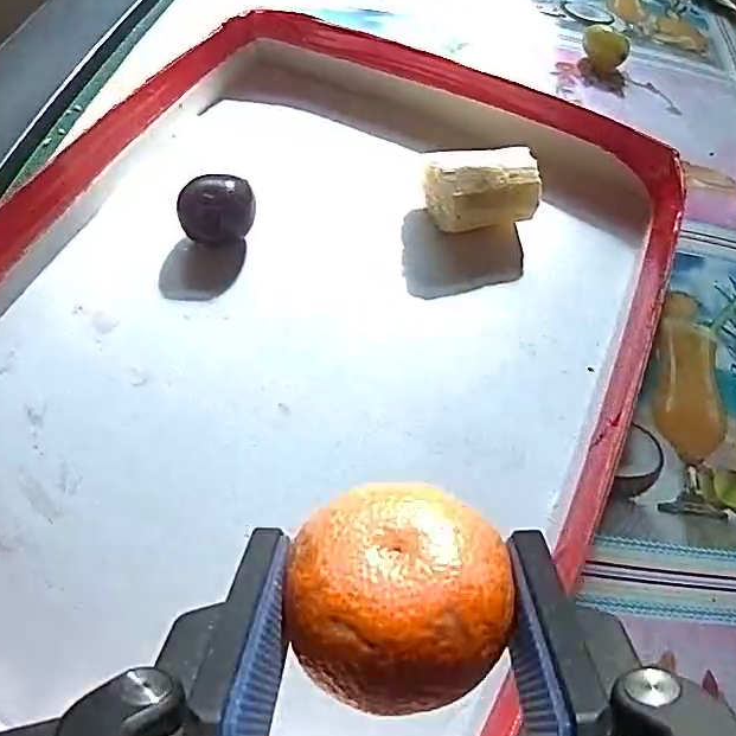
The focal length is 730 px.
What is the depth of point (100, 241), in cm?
24.2
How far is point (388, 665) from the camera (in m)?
0.09
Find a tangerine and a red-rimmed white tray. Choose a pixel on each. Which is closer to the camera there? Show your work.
Tangerine: at (402, 594), depth ≈ 9.6 cm
Red-rimmed white tray: at (46, 466), depth ≈ 19.2 cm
Comparison: 9.6 < 19.2
Answer: tangerine
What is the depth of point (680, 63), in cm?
36.6
